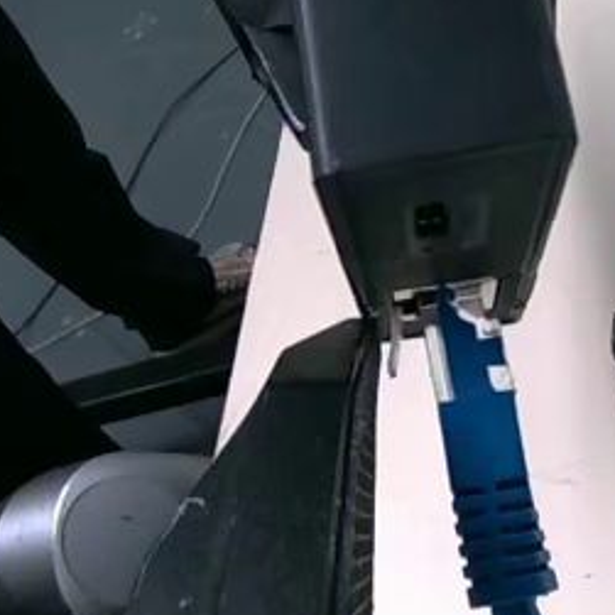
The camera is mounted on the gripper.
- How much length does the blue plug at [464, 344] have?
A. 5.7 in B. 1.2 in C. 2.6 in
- B. 1.2 in
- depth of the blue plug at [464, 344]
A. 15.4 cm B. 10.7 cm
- B. 10.7 cm
